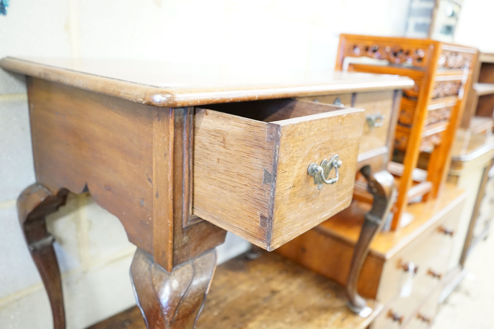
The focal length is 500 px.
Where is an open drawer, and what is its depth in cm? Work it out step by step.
Position in the image: (272, 166)
Opposite edges: (193, 186), (358, 146)
Size in pixels = sqrt((358 - 193)^2 + (186 - 146)^2) = 170 px
Actual size ≈ 30.4 cm
Distance = focal length * actual size / size in pixels = 500 * 30.4 / 170 = 89.4 cm
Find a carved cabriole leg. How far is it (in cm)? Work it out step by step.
Position in the image: (370, 231)
Opposite edges: (352, 309), (385, 170)
Size in pixels = sqrt((385 - 352)^2 + (309 - 170)^2) = 143 px
Actual size ≈ 39.7 cm
Distance = focal length * actual size / size in pixels = 500 * 39.7 / 143 = 138.8 cm
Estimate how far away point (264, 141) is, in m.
0.843
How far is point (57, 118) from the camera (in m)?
1.055
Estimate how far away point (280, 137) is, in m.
0.834
